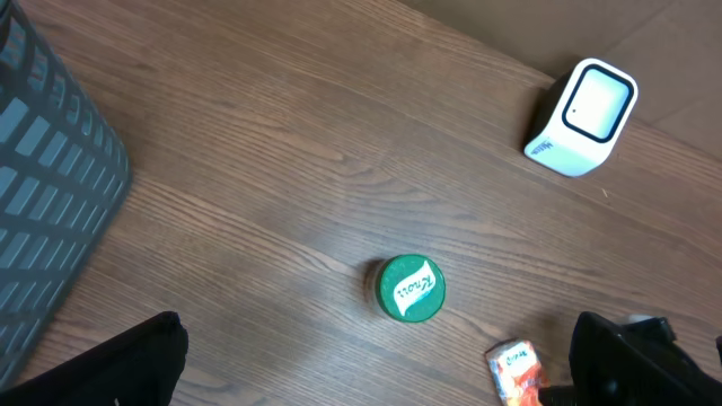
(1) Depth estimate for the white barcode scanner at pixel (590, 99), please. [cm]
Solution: 44.9 centimeters.
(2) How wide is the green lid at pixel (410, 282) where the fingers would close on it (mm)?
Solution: Probably around 67 millimeters.
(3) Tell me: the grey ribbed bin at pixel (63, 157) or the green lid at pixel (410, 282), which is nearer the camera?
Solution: The closer one is the grey ribbed bin.
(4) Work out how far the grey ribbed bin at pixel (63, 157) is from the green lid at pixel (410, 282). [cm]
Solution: roughly 29.3 centimeters
